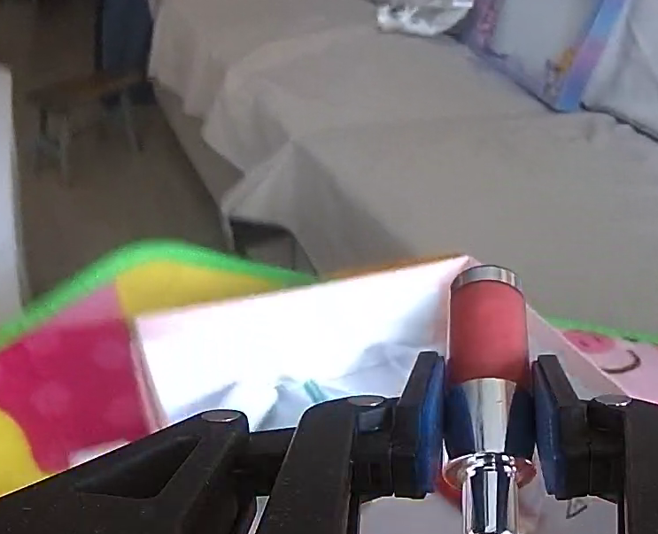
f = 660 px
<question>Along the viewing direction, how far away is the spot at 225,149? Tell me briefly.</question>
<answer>Seen from the camera, the spot at 225,149 lies at a depth of 1.196 m.</answer>
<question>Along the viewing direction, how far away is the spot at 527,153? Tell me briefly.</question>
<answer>Seen from the camera, the spot at 527,153 lies at a depth of 0.892 m.</answer>
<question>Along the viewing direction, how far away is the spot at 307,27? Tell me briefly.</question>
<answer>Seen from the camera, the spot at 307,27 lies at a depth of 1.353 m.</answer>
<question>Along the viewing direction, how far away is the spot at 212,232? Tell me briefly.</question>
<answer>Seen from the camera, the spot at 212,232 lies at a depth of 1.490 m.</answer>
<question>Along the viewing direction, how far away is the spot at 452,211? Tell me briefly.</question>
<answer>Seen from the camera, the spot at 452,211 lies at a depth of 0.739 m.</answer>
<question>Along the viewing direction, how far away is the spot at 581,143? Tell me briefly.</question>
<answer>Seen from the camera, the spot at 581,143 lies at a depth of 0.934 m.</answer>
